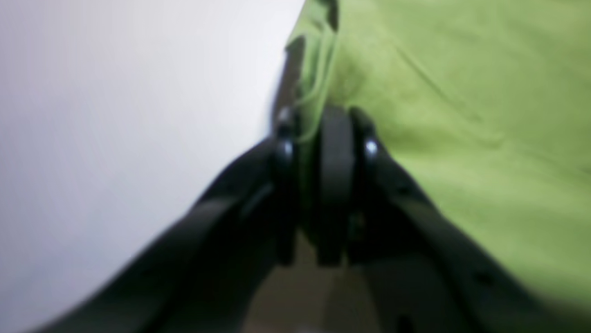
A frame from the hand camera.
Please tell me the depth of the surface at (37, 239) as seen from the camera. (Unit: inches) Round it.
Looks like 7 inches.
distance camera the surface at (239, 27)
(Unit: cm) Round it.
19 centimetres from the camera.
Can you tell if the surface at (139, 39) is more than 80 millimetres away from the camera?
yes
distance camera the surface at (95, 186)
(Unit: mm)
Somewhere near 171 millimetres.
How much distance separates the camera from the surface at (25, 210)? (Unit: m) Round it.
Roughly 0.17 metres from the viewpoint.
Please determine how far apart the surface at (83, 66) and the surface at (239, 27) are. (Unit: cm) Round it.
~8 centimetres
